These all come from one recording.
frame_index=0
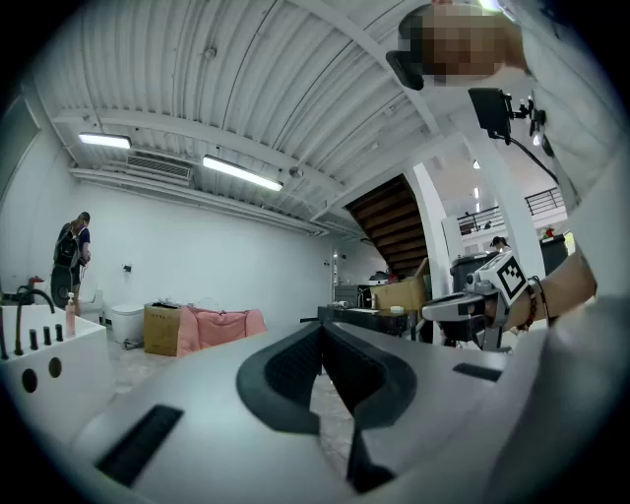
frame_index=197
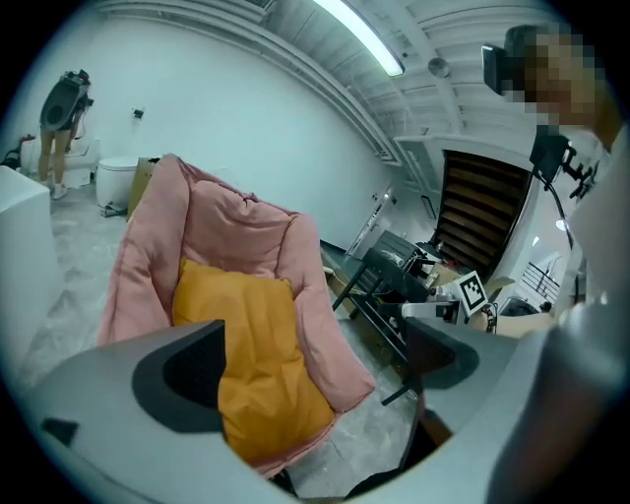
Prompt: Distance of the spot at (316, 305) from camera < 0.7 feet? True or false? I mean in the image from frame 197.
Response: false

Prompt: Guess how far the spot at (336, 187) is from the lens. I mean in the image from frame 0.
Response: 7.9 feet

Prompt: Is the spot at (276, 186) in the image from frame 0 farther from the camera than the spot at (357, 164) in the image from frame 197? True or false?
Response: false

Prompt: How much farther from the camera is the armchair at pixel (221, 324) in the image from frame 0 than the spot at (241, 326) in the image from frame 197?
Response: 2.0 feet

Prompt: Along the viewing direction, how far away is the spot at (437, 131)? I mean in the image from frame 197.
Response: 4.6 feet

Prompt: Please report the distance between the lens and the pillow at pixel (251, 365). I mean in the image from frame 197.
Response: 0.8 feet

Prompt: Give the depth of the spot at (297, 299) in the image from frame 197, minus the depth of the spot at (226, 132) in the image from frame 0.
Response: -2.9 feet

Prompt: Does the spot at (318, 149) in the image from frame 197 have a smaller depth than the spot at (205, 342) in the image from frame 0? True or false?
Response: false

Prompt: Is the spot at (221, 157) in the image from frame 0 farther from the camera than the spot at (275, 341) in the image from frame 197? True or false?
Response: true

